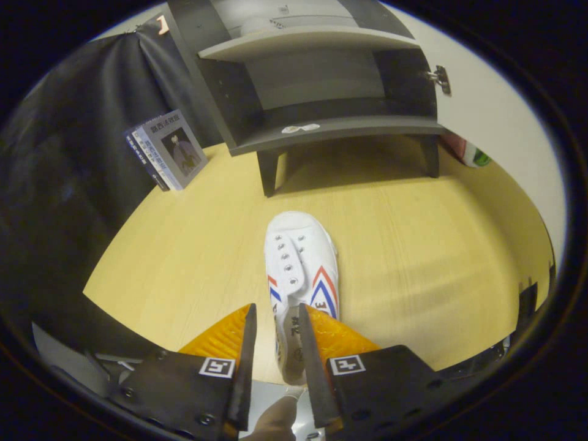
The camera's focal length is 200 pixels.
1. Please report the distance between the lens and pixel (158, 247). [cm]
33.3cm
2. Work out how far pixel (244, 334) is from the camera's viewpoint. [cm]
9.5cm
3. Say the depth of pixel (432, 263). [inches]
8.0in
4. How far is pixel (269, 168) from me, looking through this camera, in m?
0.344m
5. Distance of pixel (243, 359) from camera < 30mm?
no
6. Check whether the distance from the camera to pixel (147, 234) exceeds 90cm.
no
